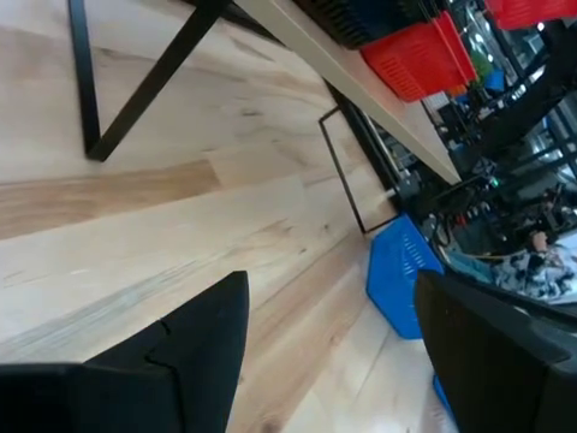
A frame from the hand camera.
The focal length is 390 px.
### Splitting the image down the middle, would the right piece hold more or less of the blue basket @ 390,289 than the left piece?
More

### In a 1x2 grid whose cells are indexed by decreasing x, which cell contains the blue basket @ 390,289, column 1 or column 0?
Column 0

